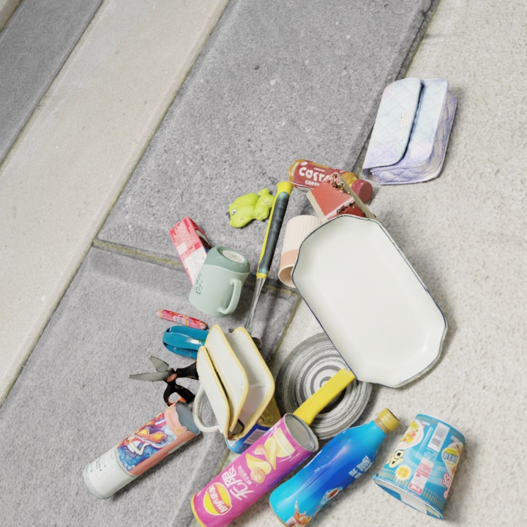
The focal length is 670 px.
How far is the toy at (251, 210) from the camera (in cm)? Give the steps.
Opposite edges: (228, 215), (274, 199)
Actual size ≈ 9.7 cm
Size in pixels = √((274 − 228)² + (215 − 199)²) = 49 px
Distance from the camera = focal length × actual size ÷ size in pixels = 670 × 9.7 ÷ 49 = 132.6 cm
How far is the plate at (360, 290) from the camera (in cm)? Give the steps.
Opposite edges: (318, 226), (419, 377)
Actual size ≈ 27.2 cm
Size in pixels = √((419 − 318)² + (377 − 226)²) = 182 px
Distance from the camera = focal length × actual size ÷ size in pixels = 670 × 27.2 ÷ 182 = 100.1 cm
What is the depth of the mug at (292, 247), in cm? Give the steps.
Opposite edges: (314, 215), (284, 285)
Actual size ≈ 13.4 cm
Size in pixels = √((314 − 284)² + (285 − 215)²) = 76 px
Distance from the camera = focal length × actual size ÷ size in pixels = 670 × 13.4 ÷ 76 = 118.1 cm
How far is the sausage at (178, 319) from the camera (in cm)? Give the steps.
Opposite edges: (157, 311), (207, 327)
Actual size ≈ 10.5 cm
Size in pixels = √((207 − 157)² + (327 − 311)²) = 52 px
Distance from the camera = focal length × actual size ÷ size in pixels = 670 × 10.5 ÷ 52 = 135.3 cm
